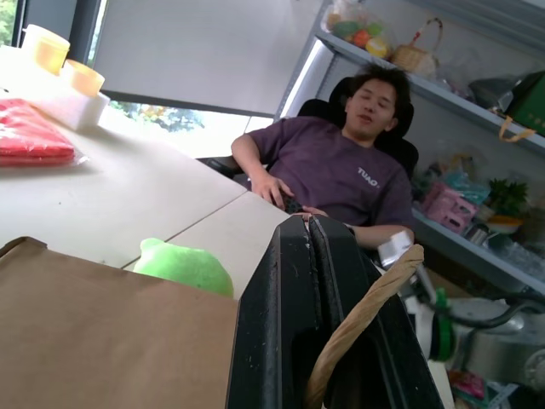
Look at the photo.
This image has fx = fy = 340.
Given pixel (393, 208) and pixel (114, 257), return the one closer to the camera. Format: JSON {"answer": "pixel (114, 257)"}
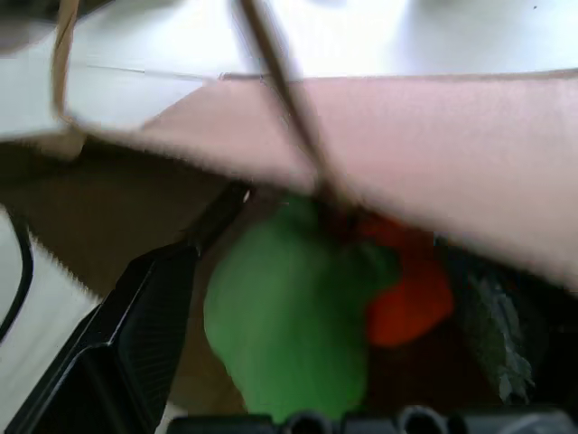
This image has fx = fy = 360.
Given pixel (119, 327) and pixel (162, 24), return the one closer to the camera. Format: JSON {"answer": "pixel (119, 327)"}
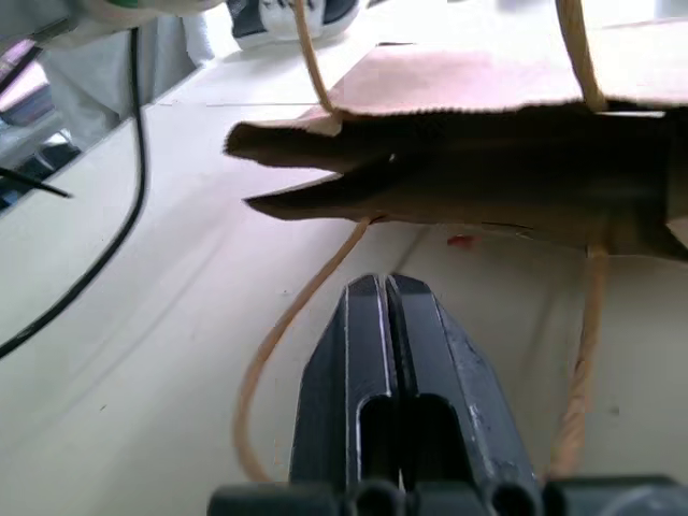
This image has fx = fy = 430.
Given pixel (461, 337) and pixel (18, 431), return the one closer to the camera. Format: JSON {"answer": "pixel (461, 337)"}
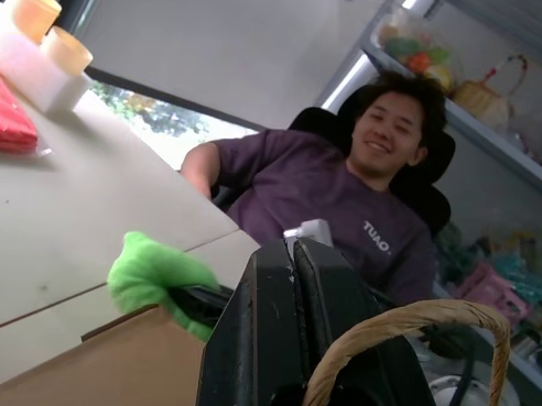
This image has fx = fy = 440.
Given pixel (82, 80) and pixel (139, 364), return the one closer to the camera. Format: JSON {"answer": "pixel (139, 364)"}
